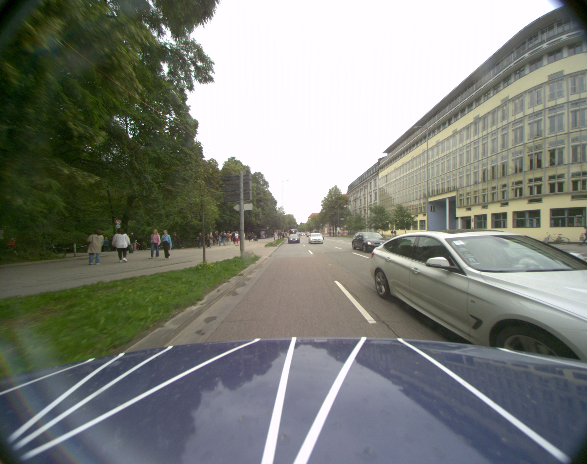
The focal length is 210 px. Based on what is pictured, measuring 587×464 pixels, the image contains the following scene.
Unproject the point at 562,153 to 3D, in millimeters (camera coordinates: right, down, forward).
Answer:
(26826, -8050, 20626)

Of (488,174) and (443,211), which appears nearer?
(488,174)

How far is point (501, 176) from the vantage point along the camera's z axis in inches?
996

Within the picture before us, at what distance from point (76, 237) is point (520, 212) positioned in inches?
1888

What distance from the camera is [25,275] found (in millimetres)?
7768

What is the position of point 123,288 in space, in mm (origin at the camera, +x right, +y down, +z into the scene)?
(-4725, 1483, 5673)

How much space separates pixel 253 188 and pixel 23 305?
44.9 metres

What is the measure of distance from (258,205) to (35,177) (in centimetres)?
5176

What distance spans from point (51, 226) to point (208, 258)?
818 centimetres

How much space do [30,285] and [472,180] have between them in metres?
41.4

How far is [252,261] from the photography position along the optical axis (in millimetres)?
11010

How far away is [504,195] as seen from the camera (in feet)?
82.7

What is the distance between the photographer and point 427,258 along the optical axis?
4.54m

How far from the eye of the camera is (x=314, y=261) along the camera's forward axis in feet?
38.2

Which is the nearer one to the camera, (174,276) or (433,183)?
(174,276)

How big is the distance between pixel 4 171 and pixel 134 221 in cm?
5150

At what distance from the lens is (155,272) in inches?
337

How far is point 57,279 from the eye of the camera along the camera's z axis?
7.19 meters

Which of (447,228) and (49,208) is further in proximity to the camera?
(447,228)

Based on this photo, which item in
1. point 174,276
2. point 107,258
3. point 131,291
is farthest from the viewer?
point 107,258

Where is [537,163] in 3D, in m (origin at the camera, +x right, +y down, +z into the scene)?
(26.01, -7.62, 22.09)

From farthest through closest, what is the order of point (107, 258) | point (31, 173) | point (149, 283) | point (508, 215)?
point (508, 215), point (107, 258), point (149, 283), point (31, 173)

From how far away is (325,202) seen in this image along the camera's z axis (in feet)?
260
